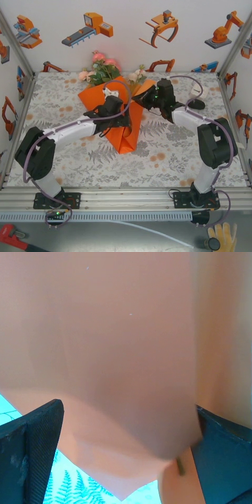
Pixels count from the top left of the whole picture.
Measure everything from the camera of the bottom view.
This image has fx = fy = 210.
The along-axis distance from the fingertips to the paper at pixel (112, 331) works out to 99 millimetres.
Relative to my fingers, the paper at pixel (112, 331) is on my left.
